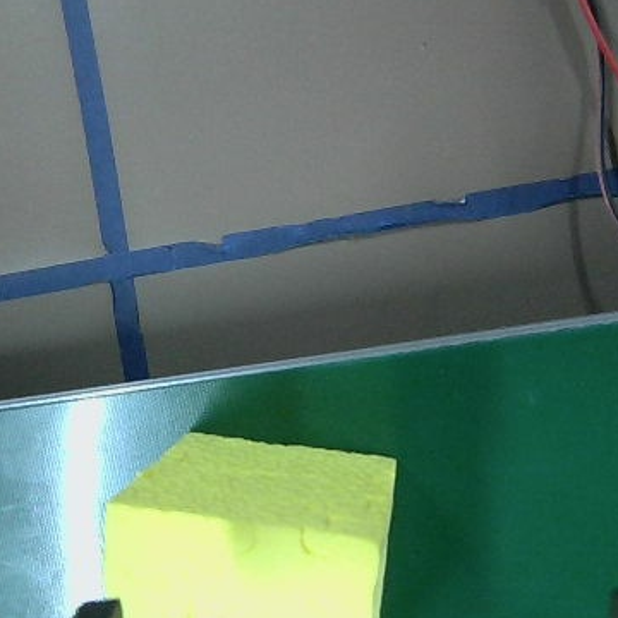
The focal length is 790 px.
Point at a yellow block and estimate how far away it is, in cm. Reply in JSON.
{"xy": [249, 591], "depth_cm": 18.0}
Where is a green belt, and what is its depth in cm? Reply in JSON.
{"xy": [608, 481], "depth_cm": 21.3}
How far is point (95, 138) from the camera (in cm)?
30.1
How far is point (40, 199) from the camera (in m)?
0.306
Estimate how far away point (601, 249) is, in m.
0.275
